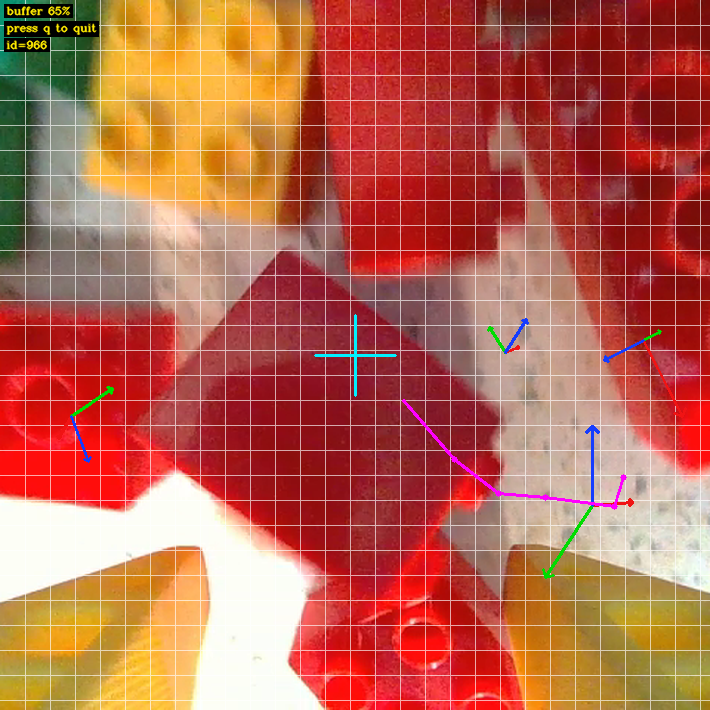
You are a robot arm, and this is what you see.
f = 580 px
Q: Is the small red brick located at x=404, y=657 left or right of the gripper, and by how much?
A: 0.008 meters to the right
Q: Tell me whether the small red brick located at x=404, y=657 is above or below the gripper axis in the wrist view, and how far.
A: 0.015 meters down
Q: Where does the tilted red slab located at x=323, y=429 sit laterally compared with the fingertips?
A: 0.004 meters to the left
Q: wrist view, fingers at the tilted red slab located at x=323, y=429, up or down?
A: up
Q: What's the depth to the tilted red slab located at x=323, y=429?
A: 0.076 meters
